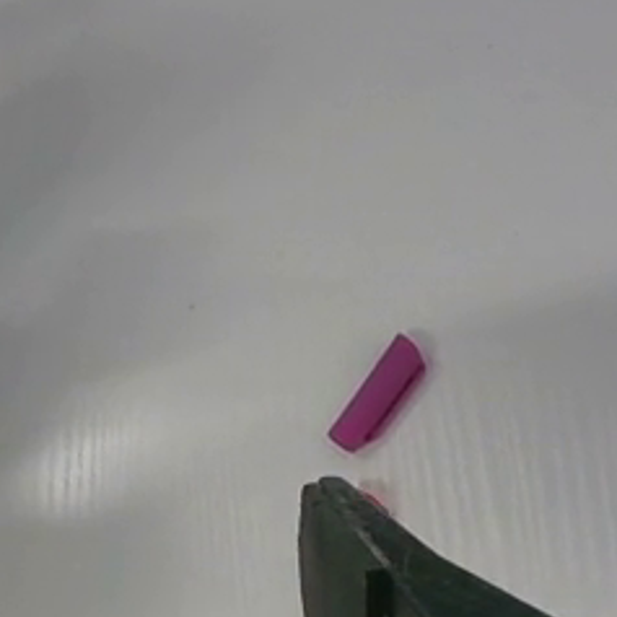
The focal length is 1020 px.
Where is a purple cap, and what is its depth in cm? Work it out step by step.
Pixel: (379, 392)
Edges: (343, 450), (419, 342)
Apparent size = √((419 − 343)² + (450 − 342)²) = 132 px
Actual size ≈ 4.4 cm
Distance from the camera = focal length × actual size / apparent size = 1020 × 4.4 / 132 = 34.0 cm
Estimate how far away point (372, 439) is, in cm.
33.7
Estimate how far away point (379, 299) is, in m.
0.356
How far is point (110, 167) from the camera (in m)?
0.415
